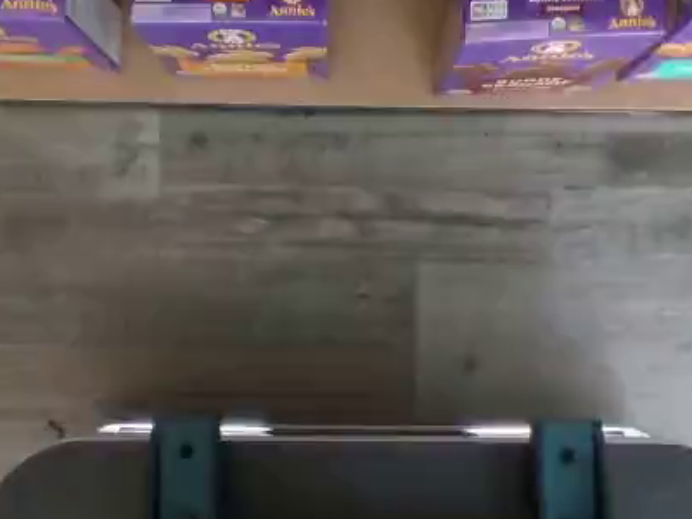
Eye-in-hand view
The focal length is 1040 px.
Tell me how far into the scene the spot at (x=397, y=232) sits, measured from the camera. ~990 millimetres.
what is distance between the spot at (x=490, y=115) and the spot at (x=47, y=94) ~408 millimetres.
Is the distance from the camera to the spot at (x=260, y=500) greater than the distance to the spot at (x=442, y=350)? Nope.
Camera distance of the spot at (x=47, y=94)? ~929 millimetres.
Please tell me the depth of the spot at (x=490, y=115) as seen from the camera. ~993 millimetres.
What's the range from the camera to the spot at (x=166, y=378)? ~986 millimetres.
